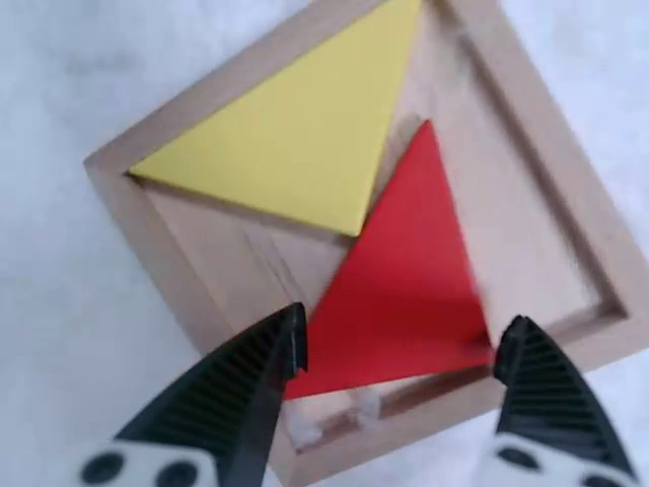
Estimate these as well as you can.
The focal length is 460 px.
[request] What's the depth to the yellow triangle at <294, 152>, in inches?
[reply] Approximately 5.9in
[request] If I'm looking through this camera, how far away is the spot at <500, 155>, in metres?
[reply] Approximately 0.143m
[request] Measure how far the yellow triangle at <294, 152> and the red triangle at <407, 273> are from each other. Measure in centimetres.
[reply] Approximately 5.4cm
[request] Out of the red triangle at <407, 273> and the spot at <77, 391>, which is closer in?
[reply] The red triangle at <407, 273>
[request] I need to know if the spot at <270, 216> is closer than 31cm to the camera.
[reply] Yes
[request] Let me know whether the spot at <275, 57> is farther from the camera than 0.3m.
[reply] No
